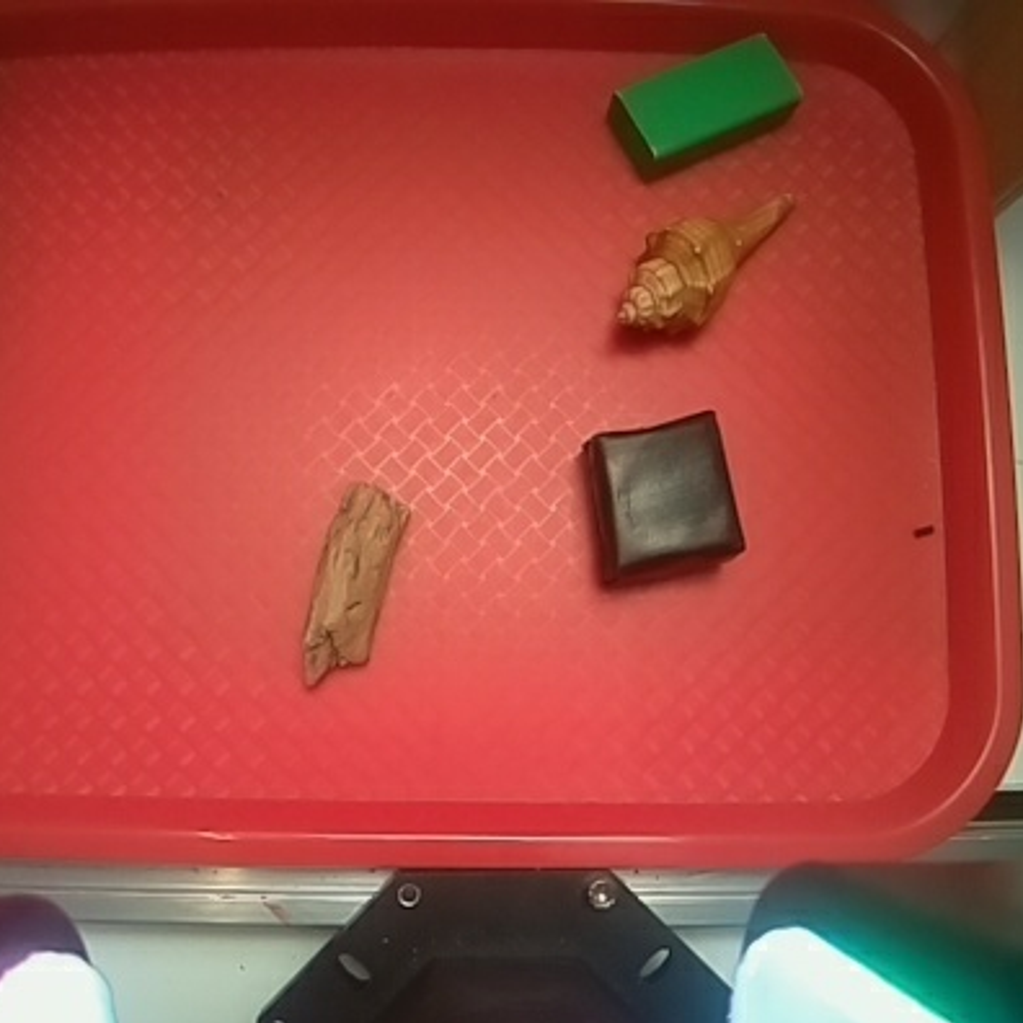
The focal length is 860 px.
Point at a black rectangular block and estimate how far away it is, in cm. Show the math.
Pixel: (662, 499)
Edges: (590, 513), (729, 485)
Span in pixels = √((729 - 590)² + (513 - 485)²) = 142 px
Real span ≈ 4.2 cm
Distance from the camera = focal length · real span / span in pixels = 860 · 4.2 / 142 = 25.4 cm
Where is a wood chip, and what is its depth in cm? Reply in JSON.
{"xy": [352, 585], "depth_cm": 25.8}
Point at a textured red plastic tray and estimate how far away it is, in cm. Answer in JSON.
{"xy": [386, 750], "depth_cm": 26.8}
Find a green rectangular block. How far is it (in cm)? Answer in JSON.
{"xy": [706, 104], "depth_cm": 26.6}
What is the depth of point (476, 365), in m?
0.28
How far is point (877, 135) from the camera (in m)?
0.28
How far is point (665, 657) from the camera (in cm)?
26.7
